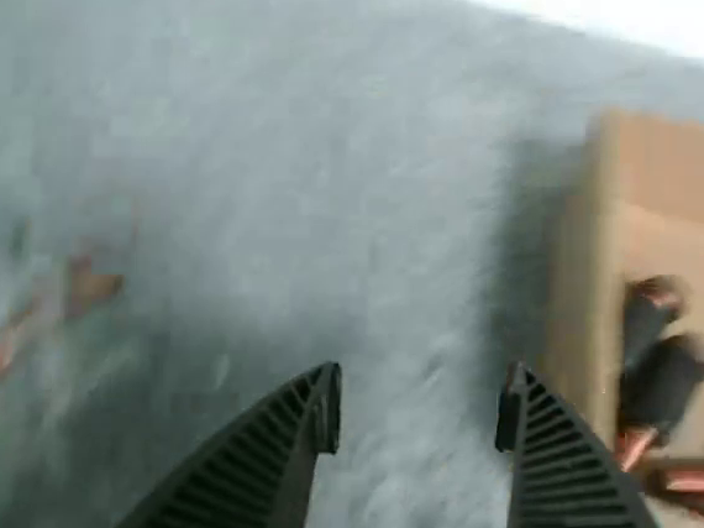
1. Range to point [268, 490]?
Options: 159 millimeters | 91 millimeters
91 millimeters
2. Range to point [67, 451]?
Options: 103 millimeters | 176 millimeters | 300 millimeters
176 millimeters
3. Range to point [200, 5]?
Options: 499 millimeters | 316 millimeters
316 millimeters
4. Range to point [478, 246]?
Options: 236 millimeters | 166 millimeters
236 millimeters
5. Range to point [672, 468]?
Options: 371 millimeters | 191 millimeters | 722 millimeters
191 millimeters
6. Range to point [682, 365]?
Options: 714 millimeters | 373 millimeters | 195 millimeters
195 millimeters
